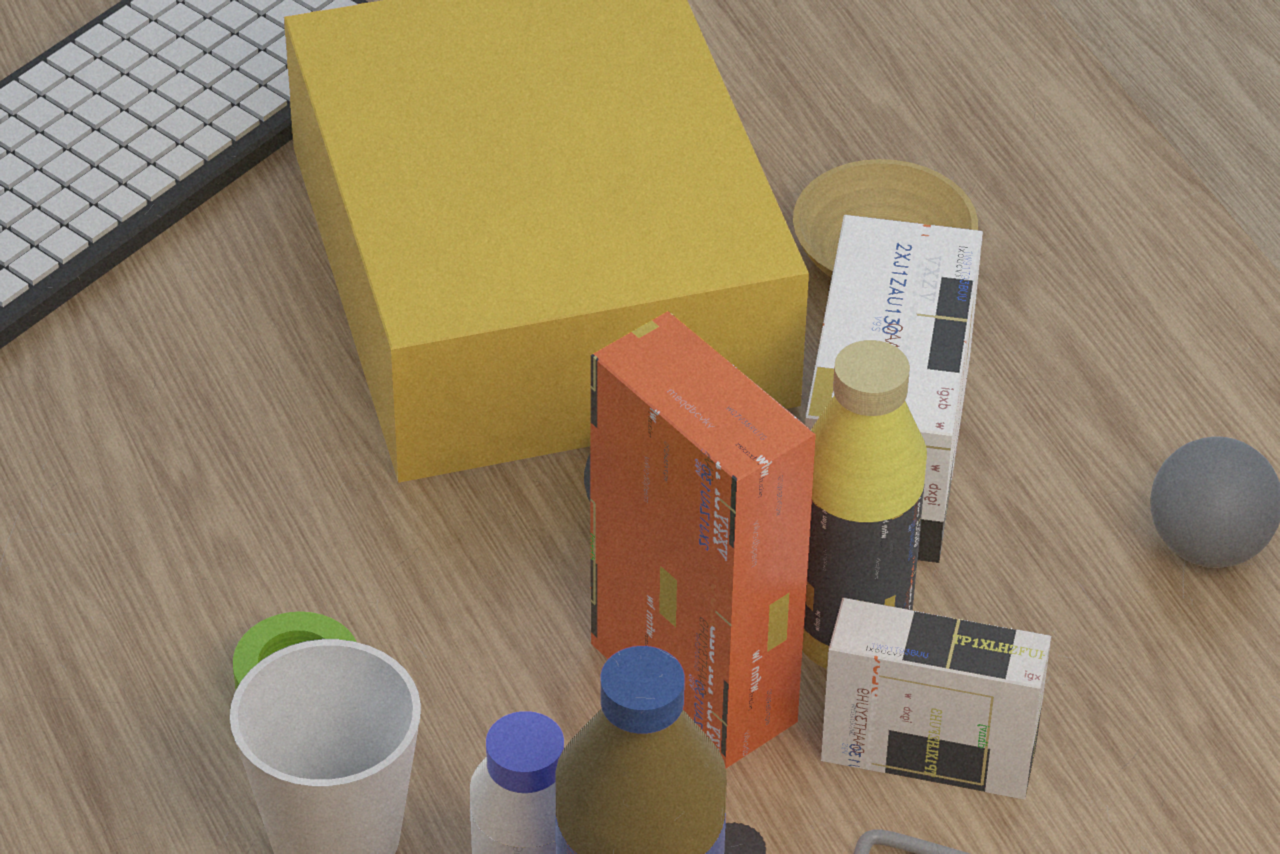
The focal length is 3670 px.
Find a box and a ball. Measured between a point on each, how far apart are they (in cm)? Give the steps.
Box: at (531, 211), depth ≈ 163.1 cm
Ball: at (1216, 502), depth ≈ 155.9 cm
Difference in the image plane ≈ 31.9 cm
Depth difference = 163.1 - 155.9 = 7.2 cm
Distance = sqrt(difference in the image plane^2 + depth difference^2) = sqrt(31.9^2 + 7.2^2) = 32.7 cm
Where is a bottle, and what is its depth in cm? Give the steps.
Pixel: (641, 768)
Edges: (563, 750), (718, 750)
Size in pixels = 718 - 563 = 155 px
Actual size ≈ 5.7 cm
Depth = focal length * actual size / size in pixels = 3670 * 5.7 / 155 = 135.0 cm
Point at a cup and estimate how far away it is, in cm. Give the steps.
Pixel: (328, 737)
Edges: (237, 747), (414, 747)
Size in pixels = 414 - 237 = 177 px
Actual size ≈ 6.8 cm
Depth = focal length * actual size / size in pixels = 3670 * 6.8 / 177 = 141.0 cm
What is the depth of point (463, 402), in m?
1.604
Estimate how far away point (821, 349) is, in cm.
157.6
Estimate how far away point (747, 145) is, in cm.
166.3
